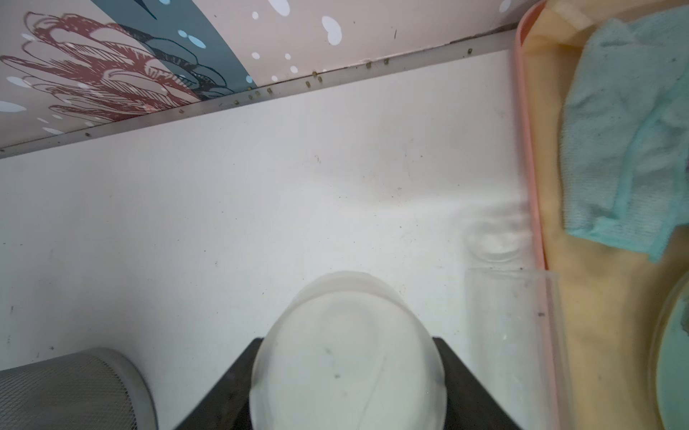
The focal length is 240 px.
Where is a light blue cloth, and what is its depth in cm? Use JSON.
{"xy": [625, 115], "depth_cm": 17.1}
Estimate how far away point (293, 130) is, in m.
0.27
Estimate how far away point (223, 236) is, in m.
0.27
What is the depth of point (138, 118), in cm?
35.0
